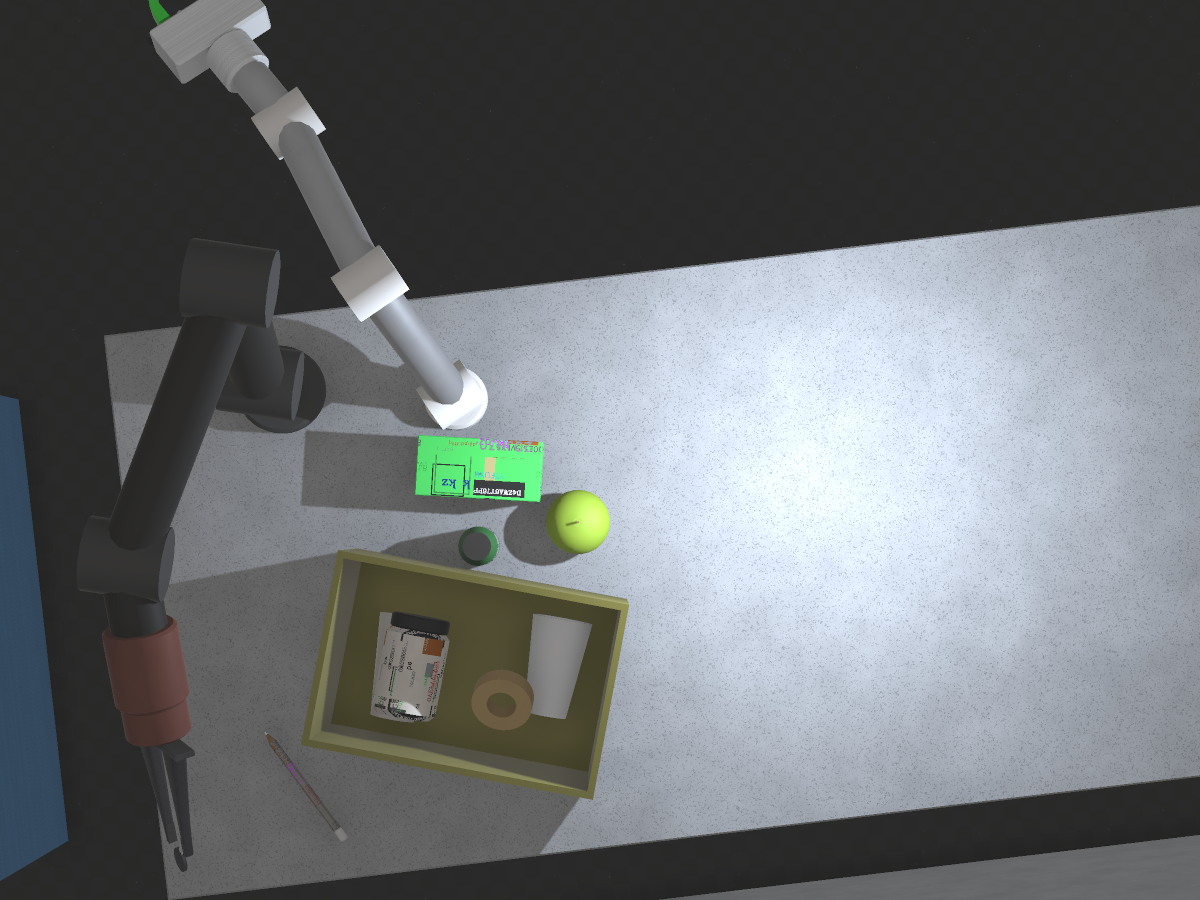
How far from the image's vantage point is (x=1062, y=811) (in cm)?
379.6

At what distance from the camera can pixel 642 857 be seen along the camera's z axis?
3794 mm

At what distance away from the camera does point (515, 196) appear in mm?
3822

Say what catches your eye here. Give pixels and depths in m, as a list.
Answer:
- box (479, 468): 2.804 m
- cup (555, 662): 2.812 m

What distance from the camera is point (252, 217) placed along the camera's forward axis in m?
3.821

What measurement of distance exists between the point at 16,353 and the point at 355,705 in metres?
1.184

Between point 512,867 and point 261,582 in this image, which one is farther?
point 512,867

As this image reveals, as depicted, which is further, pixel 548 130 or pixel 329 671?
pixel 548 130

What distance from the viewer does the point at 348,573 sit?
2.747m

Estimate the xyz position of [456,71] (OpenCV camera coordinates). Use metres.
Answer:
(-0.209, -0.551, 3.827)

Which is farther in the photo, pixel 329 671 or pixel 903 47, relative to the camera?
pixel 903 47

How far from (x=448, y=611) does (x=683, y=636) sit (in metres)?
0.259

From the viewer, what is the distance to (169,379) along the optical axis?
2414 millimetres

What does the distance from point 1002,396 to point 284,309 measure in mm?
1304

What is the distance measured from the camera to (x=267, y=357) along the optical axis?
255.0cm

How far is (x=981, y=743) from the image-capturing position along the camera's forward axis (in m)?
2.873

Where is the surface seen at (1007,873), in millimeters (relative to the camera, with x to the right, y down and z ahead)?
(565, 587, 3645)

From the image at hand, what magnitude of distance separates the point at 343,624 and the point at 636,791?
1.220ft
